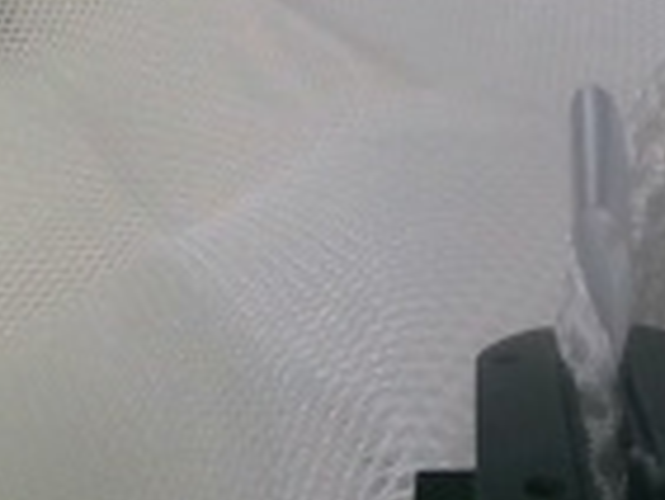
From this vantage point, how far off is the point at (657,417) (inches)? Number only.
3.4
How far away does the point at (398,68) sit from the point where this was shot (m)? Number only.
0.339
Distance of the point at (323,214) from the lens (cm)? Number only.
27.8
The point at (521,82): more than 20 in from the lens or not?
nope
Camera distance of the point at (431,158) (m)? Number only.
0.287
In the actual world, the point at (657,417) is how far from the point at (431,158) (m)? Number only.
0.205
